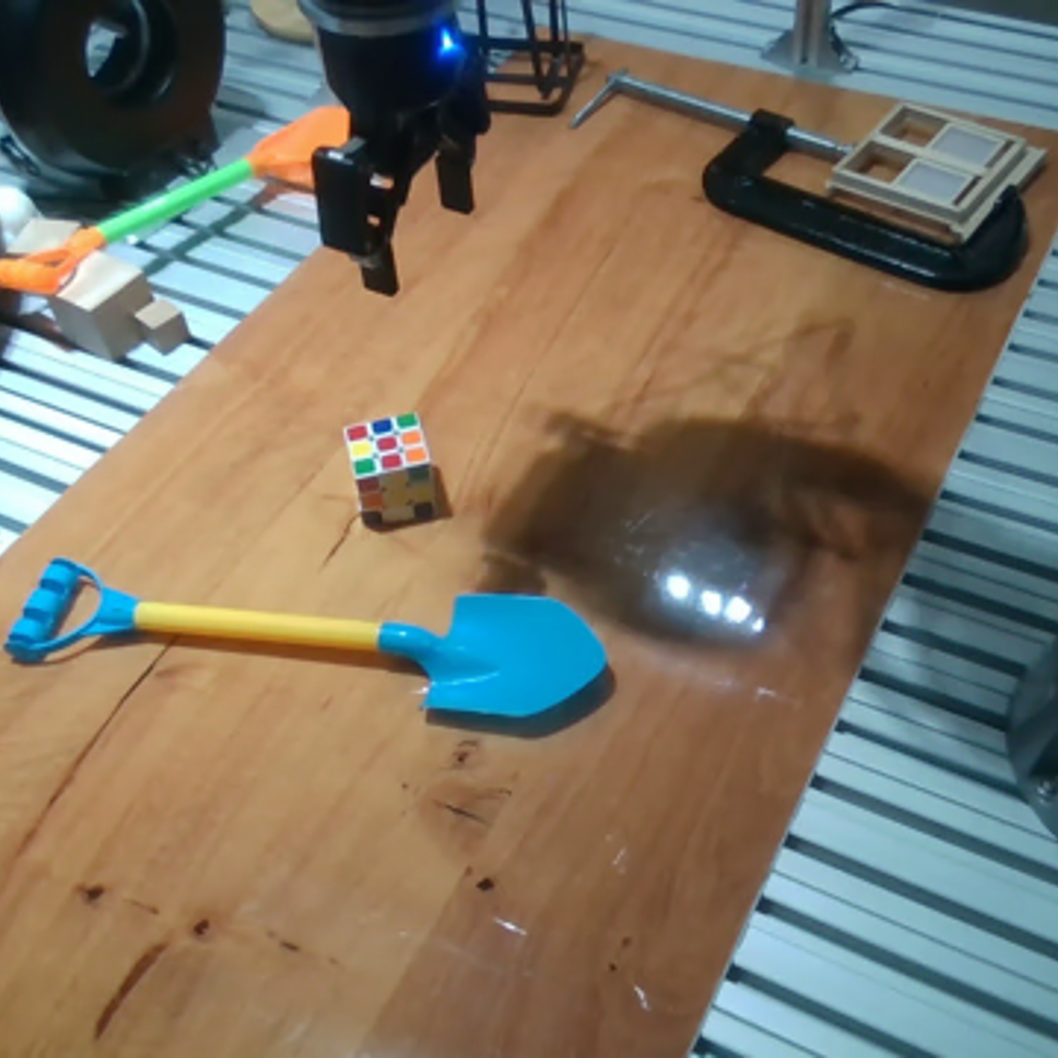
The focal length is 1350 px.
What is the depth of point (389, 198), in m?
0.760
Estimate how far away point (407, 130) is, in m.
0.752
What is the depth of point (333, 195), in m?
0.735
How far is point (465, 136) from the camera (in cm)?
80.5
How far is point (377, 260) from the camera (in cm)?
77.8
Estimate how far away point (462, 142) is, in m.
0.804
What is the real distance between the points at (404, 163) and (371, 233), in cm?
4.3
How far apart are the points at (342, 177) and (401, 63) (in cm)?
6.8
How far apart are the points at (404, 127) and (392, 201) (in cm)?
4.0
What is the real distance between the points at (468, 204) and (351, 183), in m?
0.141
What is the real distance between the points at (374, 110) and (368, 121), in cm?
0.9
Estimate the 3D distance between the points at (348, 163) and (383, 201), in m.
0.044
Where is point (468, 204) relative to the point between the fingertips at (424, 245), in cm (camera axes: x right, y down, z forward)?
2.5, -3.0, 1.9
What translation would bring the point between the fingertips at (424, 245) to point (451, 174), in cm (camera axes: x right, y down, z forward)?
1.5, -4.6, 0.9
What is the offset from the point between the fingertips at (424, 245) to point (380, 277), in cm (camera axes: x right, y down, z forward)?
-1.9, 2.9, -4.7
